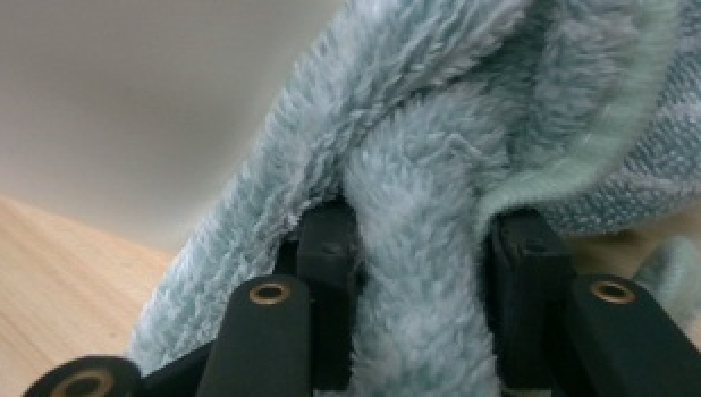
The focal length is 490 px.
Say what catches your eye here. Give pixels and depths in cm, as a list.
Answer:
- towel [432,205]: 7.7 cm

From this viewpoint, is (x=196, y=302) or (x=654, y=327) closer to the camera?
(x=654, y=327)

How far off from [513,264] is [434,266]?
0.038 ft

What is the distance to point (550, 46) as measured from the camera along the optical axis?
73 millimetres

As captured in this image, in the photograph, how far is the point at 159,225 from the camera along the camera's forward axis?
162mm

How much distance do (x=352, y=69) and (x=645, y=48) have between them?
0.043m

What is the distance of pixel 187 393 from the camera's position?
0.067 metres

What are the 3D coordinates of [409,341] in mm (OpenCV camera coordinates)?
(9, 21, 73)

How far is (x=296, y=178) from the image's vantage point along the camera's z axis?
8.4 centimetres

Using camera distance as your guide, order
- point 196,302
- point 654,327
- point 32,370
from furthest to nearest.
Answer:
1. point 32,370
2. point 196,302
3. point 654,327

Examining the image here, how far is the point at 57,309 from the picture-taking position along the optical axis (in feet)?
0.526

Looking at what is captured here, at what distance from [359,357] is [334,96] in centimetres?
4.1

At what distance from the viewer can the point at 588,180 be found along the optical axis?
78 mm

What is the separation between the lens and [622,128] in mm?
74

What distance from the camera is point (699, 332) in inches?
3.81

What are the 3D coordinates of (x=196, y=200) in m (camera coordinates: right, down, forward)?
(-0.051, 0.001, 0.165)

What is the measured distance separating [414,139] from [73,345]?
13.2 centimetres

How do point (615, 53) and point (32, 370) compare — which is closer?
point (615, 53)
